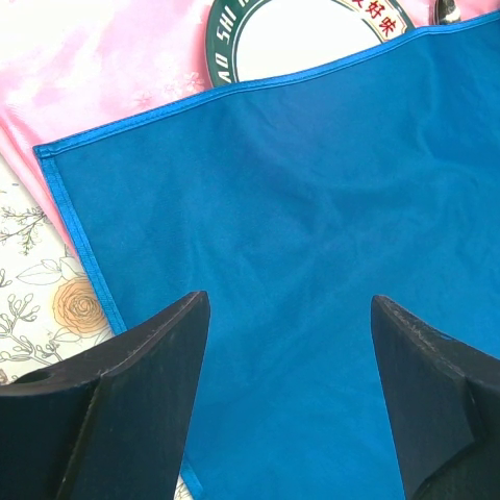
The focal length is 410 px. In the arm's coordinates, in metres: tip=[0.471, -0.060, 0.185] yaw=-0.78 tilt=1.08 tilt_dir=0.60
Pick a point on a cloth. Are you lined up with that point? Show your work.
Cloth: at (303, 195)
Where the gripper would land, going straight down: (218, 313)
Offset right in the image: about 0.062 m
Offset up in the image: about 0.092 m
Image right, in the arm's axes = (cos(yaw), sin(yaw)) = (cos(-0.78), sin(-0.78)) = (0.711, -0.703)
Image up, in the arm's axes = (-sin(yaw), cos(yaw)) = (0.703, 0.711)
Move = offset right * image right + offset up * image up = 0.062 * (0.711, -0.703) + 0.092 * (0.703, 0.711) = (0.109, 0.022) m
Target = tip + move = (0.471, -0.060) + (0.109, 0.022) = (0.580, -0.038) m
Distance to move = sqrt(0.109^2 + 0.022^2) = 0.111 m
Lined up (within 0.02 m)? 0.111 >= 0.02, so no
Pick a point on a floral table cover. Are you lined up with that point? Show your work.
Floral table cover: at (34, 313)
Where the gripper would land, going straight down: (218, 313)
Offset right in the image: about -0.117 m
Offset up in the image: about -0.001 m
Image right, in the arm's axes = (cos(yaw), sin(yaw)) = (cos(-0.78), sin(-0.78)) = (0.711, -0.703)
Image up, in the arm's axes = (-sin(yaw), cos(yaw)) = (0.703, 0.711)
Move = offset right * image right + offset up * image up = -0.117 * (0.711, -0.703) + (-0.001) * (0.703, 0.711) = (-0.084, 0.082) m
Target = tip + move = (0.471, -0.060) + (-0.084, 0.082) = (0.387, 0.022) m
Distance to move = sqrt((-0.084)^2 + 0.082^2) = 0.117 m
Lined up (within 0.02 m)? 0.117 >= 0.02, so no
